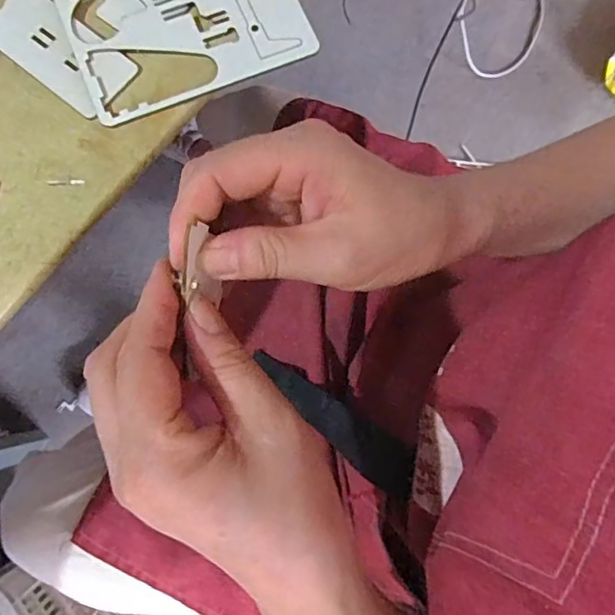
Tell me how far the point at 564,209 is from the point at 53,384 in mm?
962

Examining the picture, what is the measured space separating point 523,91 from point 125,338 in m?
1.218

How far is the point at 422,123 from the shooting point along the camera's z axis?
115.1 cm

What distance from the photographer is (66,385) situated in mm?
998

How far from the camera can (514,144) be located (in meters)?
1.153

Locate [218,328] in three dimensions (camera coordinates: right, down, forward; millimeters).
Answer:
(-39, 9, 231)

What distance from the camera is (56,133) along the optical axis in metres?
0.307

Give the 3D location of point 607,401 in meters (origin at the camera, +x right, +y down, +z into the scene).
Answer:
(0.114, 0.035, 0.216)

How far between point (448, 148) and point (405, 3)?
0.370 metres

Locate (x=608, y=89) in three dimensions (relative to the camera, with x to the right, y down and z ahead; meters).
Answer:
(0.660, -0.483, 1.197)

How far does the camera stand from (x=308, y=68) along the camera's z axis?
3.624ft

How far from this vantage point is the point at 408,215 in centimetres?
23.3

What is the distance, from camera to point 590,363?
22.5 cm

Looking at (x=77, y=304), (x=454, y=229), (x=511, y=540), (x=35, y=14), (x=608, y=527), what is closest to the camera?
(x=608, y=527)

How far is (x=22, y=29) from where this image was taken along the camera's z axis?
1.021ft

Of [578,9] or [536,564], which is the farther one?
[578,9]

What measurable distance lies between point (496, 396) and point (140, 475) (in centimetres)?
19.6

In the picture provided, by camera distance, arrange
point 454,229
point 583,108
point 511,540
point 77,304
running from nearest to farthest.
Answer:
point 511,540 → point 454,229 → point 77,304 → point 583,108

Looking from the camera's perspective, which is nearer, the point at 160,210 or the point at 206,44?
the point at 206,44

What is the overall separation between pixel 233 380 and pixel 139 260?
90.8 cm

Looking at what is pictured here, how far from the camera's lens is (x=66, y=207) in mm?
298

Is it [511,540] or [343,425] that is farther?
[343,425]

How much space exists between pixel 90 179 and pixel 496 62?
3.735 ft
